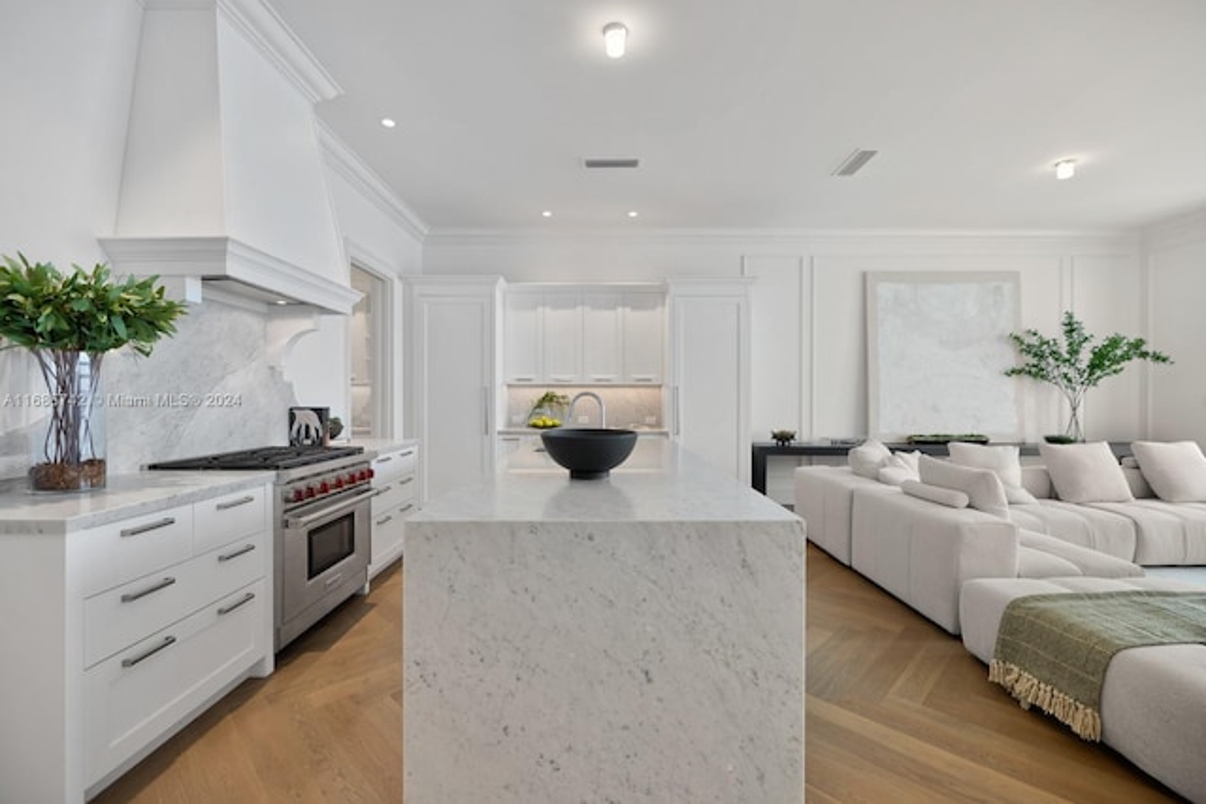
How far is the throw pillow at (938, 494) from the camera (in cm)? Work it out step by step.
Edge pixels: (900, 485), (968, 502)
Physical size ≈ 40.7 cm
Apparent size = √((968 − 900)² + (502 − 485)²) = 70 px
Focal length ≈ 580 px
Depth = focal length × physical size / apparent size = 580 × 40.7 / 70 = 337.2 cm
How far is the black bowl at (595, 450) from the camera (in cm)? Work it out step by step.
Edge pixels: (540, 438), (638, 439)
Physical size ≈ 29.8 cm
Apparent size = √((638 − 540)² + (439 − 438)²) = 98 px
Depth = focal length × physical size / apparent size = 580 × 29.8 / 98 = 176.4 cm
